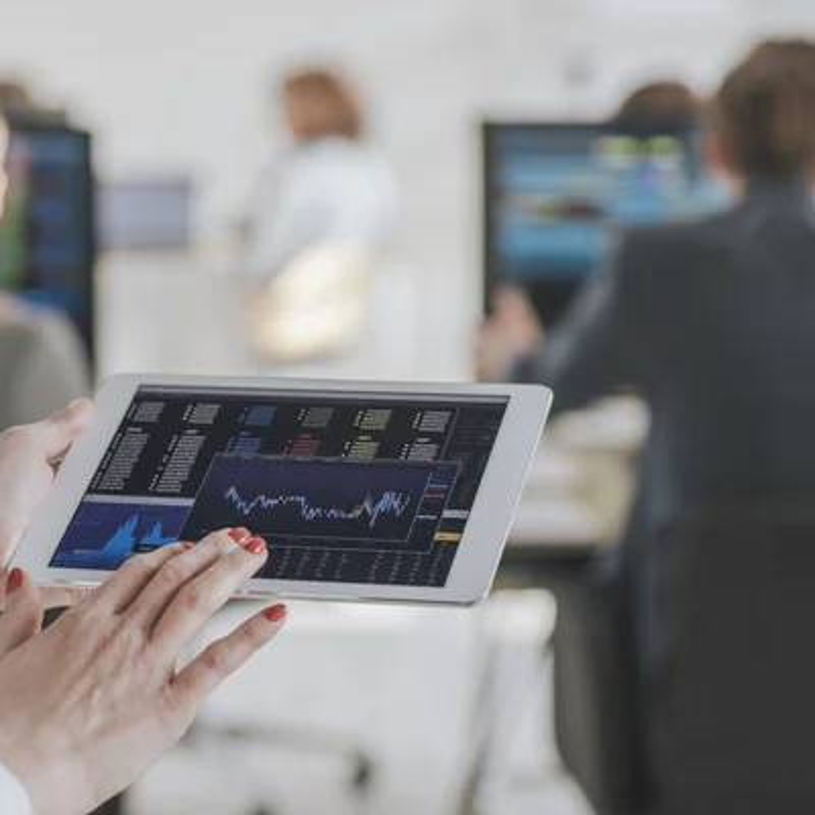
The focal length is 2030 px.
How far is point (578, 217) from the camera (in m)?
2.922
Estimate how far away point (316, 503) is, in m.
0.922
